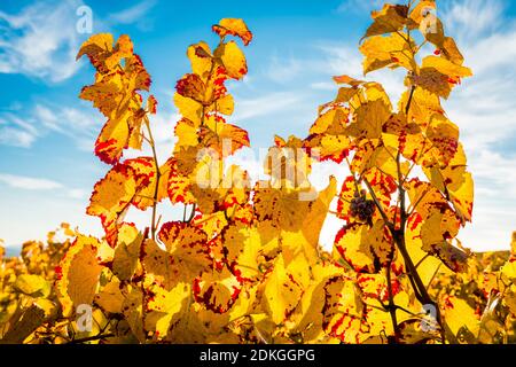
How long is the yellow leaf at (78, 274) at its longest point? 0.120m.
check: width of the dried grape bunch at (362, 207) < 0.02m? No.
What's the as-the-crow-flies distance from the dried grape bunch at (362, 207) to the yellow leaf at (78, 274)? 0.438m.
